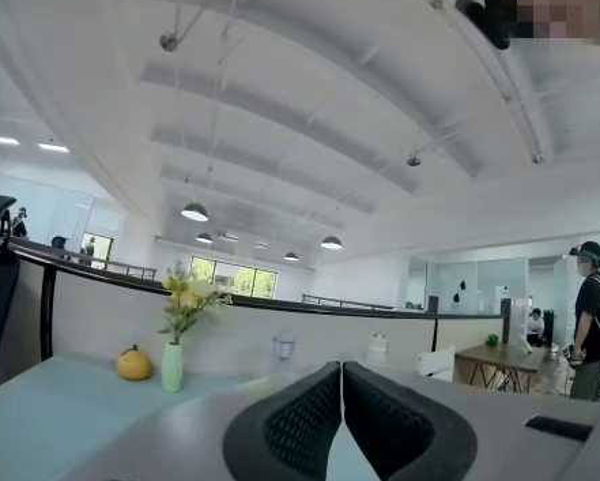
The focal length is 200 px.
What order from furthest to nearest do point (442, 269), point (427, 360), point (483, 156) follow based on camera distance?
point (442, 269) > point (483, 156) > point (427, 360)

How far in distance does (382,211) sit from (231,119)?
4.118 m

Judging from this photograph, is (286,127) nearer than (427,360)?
No

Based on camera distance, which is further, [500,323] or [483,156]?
[483,156]

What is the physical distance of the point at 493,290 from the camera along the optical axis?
10.603 ft

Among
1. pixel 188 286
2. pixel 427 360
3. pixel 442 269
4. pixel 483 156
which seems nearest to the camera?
pixel 188 286

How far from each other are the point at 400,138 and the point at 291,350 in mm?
3608

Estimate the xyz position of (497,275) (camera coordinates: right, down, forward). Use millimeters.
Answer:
(4364, 713, 3239)

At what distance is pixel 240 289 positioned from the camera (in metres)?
5.207

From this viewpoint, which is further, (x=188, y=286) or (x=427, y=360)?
(x=427, y=360)

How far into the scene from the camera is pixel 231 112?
3150 mm

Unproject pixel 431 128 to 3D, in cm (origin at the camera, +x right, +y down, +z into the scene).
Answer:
(188.4, -173.2, 248.2)

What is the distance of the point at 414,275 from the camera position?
4548 mm

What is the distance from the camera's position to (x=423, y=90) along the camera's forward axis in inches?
80.30

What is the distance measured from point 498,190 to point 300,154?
12.750ft

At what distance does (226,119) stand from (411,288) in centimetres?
534.8

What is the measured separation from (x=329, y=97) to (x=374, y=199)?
3.019m

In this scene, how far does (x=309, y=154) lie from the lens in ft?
12.964

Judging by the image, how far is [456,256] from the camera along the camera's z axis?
4061mm

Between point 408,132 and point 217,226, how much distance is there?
531.9cm

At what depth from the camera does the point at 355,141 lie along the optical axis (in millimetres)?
3402

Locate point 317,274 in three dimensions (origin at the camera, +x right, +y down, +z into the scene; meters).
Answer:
(0.551, 1.085, 6.448)

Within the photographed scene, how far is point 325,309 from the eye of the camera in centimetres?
79.4
